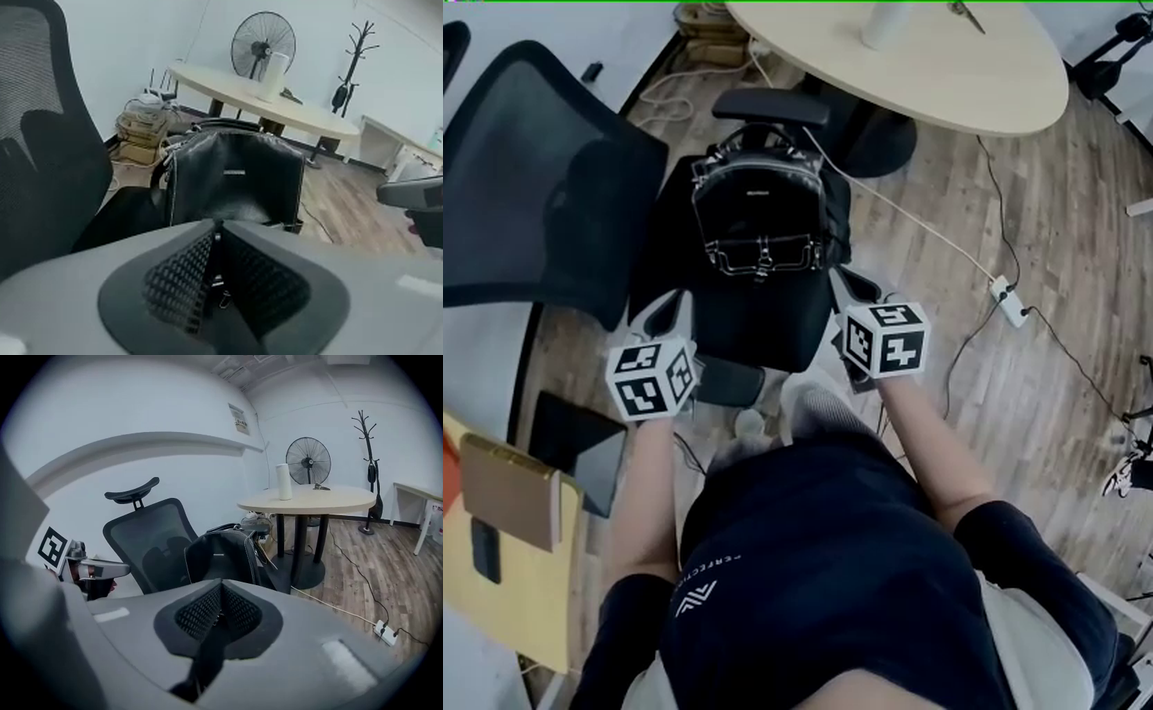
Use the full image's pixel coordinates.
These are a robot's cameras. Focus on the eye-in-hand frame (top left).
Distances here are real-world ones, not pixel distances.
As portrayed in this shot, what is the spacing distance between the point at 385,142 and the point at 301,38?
207.5cm

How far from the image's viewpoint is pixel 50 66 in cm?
32.4

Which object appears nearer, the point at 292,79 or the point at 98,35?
the point at 98,35

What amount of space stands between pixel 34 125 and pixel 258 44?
198.3 centimetres

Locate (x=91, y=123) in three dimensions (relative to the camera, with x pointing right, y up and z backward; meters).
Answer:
(-0.323, 0.121, -0.434)

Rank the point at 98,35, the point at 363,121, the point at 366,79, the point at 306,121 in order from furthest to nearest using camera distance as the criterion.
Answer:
the point at 363,121 > the point at 366,79 > the point at 98,35 > the point at 306,121

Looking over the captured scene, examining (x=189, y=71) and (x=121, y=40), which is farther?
(x=121, y=40)

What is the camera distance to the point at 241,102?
542 millimetres

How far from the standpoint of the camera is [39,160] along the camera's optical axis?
0.965 ft

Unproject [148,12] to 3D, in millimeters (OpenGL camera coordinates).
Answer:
(-505, 1109, -1036)

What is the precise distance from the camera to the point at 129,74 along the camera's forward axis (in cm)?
118.5

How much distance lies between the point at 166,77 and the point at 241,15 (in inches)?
43.32

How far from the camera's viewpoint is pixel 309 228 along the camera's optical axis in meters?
1.331

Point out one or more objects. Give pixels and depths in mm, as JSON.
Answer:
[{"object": "bag", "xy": [234, 176], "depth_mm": 341}]

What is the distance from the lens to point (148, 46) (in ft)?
4.133

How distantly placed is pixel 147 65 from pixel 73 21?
882mm

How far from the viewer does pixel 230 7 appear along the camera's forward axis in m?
1.644

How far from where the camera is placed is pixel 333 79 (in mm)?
2029
